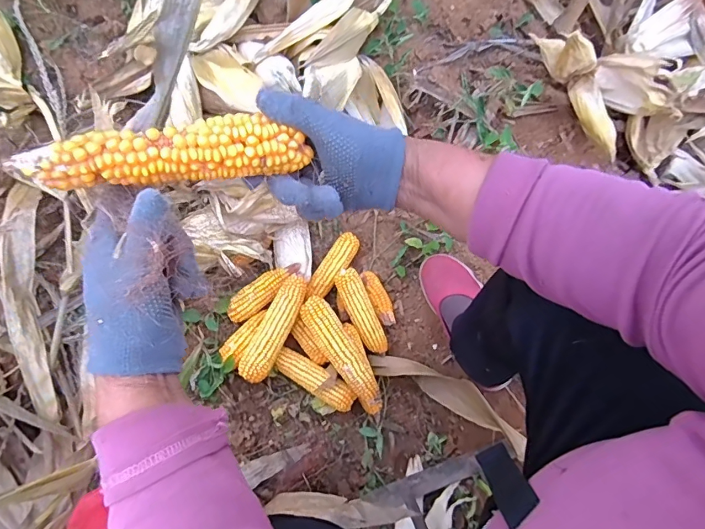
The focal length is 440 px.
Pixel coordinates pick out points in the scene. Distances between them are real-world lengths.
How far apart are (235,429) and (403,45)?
731mm

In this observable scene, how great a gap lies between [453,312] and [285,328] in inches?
11.32

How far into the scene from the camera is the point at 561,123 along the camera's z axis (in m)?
0.821

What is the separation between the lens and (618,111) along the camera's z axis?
0.795 m

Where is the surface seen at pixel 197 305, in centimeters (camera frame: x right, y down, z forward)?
(-26.6, 7.0, 73.7)

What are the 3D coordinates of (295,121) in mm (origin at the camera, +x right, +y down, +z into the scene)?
(-41, -102, 312)

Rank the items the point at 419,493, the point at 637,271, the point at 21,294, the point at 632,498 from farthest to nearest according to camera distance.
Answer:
the point at 419,493
the point at 21,294
the point at 637,271
the point at 632,498

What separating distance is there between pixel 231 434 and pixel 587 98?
0.817 metres

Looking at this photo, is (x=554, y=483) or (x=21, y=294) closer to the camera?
(x=554, y=483)

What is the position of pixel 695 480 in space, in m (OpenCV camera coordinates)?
(0.180, 0.113, 0.239)

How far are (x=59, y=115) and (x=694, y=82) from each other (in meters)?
1.047

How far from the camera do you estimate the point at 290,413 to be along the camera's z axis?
2.439 feet

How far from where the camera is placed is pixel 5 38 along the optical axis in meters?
0.759

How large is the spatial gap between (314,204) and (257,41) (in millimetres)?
679

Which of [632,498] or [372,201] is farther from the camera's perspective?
[372,201]

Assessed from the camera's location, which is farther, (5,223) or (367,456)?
(367,456)

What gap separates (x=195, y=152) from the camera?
0.952ft

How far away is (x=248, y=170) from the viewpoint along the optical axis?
1.032ft

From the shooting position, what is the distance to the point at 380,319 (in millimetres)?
793

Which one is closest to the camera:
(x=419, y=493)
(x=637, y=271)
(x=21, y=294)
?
(x=637, y=271)

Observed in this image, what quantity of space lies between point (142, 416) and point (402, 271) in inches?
24.26

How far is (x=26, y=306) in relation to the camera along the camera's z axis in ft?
1.959

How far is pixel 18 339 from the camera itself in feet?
1.868
